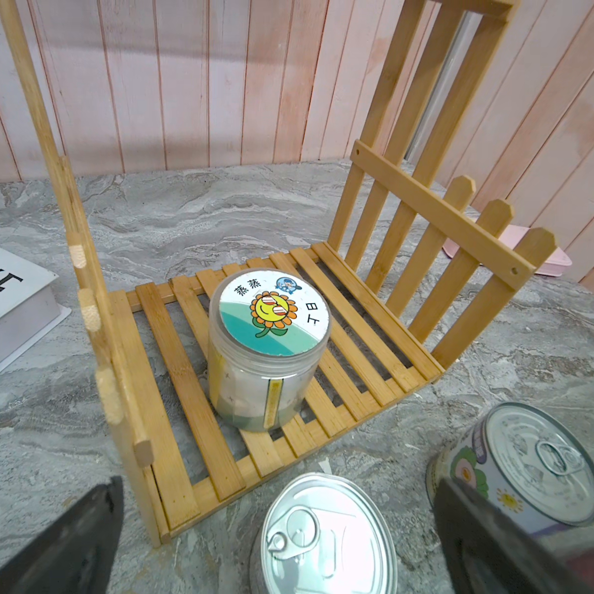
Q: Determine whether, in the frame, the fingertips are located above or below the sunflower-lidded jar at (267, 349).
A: Below.
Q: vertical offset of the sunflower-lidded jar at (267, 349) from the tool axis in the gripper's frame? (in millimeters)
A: 23 millimeters down.
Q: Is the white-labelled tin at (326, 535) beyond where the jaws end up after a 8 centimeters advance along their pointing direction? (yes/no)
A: No.
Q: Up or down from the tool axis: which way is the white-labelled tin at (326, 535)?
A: Down.
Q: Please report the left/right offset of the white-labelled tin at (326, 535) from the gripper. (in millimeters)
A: 26 millimeters to the right.
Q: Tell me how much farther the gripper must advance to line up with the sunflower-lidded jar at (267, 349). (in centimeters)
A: Approx. 10.1 centimeters.
